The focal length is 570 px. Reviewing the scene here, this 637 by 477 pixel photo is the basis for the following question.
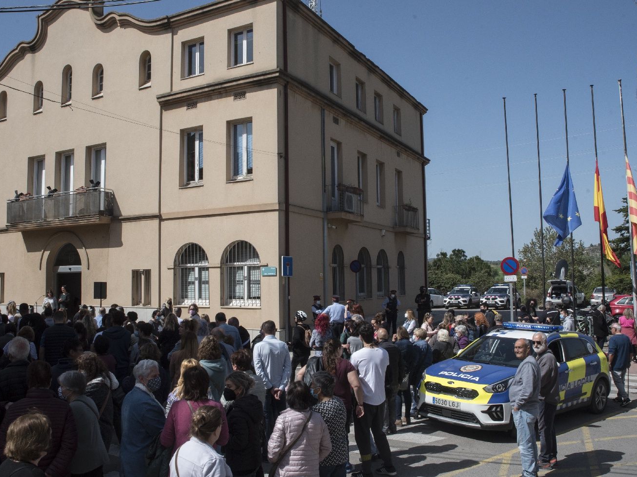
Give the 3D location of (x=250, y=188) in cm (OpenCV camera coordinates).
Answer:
(-224, -168, 1881)

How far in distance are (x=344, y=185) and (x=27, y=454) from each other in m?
18.4

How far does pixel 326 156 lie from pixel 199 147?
467 centimetres

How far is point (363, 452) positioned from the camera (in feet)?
22.1

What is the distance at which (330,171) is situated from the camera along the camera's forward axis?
2185 centimetres

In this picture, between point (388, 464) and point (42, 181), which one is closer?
point (388, 464)

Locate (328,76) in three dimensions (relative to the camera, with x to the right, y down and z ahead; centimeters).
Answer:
(39, -626, 2198)

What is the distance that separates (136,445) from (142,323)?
409cm

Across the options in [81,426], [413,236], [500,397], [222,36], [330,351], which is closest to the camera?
[81,426]

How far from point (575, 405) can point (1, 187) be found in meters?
24.6

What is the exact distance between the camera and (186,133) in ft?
66.8

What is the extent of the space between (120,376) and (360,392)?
386 cm

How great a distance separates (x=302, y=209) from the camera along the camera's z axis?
64.1 feet

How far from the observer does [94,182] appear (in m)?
21.8

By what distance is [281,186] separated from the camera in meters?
18.5

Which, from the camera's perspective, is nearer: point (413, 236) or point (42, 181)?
point (42, 181)

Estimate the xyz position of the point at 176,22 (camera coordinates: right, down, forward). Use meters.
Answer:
(-5.13, -7.78, 20.37)

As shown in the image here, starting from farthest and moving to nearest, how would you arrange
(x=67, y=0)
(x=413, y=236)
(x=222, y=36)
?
(x=413, y=236) → (x=67, y=0) → (x=222, y=36)

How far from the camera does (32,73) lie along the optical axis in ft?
80.4

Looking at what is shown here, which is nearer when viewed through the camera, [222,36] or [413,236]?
[222,36]

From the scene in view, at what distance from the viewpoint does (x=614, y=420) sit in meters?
10.0

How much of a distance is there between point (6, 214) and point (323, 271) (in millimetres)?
14634

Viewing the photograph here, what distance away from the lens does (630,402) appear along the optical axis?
11497mm
